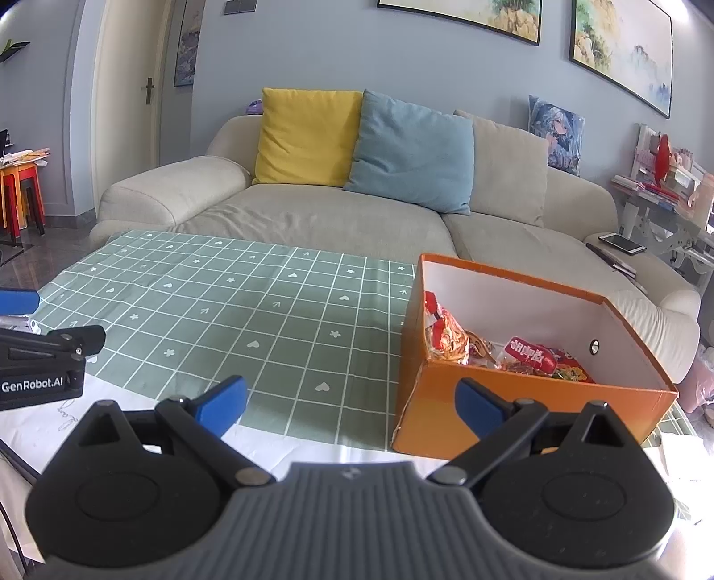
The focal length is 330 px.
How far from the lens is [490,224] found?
0.990m

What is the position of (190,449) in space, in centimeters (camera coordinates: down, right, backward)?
(3.2, -3.5, -6.1)

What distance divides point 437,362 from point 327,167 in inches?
42.15

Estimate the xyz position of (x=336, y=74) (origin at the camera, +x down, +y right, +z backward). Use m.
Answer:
(-1.013, -0.071, -1.252)

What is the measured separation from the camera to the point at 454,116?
1.077 meters

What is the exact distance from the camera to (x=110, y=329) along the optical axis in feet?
1.198

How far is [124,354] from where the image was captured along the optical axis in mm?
332

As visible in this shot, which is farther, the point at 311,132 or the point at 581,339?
the point at 311,132

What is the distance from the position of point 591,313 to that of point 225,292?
1.803ft

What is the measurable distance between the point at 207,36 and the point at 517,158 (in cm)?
157.1

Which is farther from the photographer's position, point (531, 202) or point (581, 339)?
point (531, 202)

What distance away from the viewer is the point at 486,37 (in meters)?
1.083

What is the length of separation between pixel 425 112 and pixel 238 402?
122.6cm

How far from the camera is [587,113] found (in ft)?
3.812

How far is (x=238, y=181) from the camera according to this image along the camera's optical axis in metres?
1.154

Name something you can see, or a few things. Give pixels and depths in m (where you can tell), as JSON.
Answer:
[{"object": "box", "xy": [580, 401]}, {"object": "snack packets", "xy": [531, 354], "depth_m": 0.348}]

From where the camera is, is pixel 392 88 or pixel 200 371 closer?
pixel 200 371

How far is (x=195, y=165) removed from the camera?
1.017m
